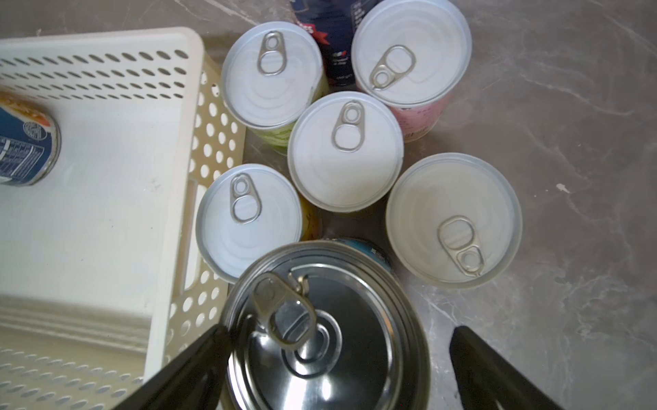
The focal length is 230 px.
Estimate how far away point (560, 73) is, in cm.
19.4
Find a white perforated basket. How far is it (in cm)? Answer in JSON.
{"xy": [113, 294], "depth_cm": 23.3}
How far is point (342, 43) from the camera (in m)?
0.171
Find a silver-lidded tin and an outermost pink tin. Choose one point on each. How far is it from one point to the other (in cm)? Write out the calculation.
Silver-lidded tin: pixel (359, 365), depth ≈ 8.4 cm
Outermost pink tin: pixel (411, 47), depth ≈ 15.1 cm
Difference across the image ≈ 15.7 cm
Depth difference = 15.1 − 8.4 = 6.7 cm
Distance = √(difference across the image² + depth difference²) = √(15.7² + 6.7²) = 17.1 cm
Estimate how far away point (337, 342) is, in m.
0.086
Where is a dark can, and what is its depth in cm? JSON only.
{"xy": [329, 19], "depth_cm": 15.3}
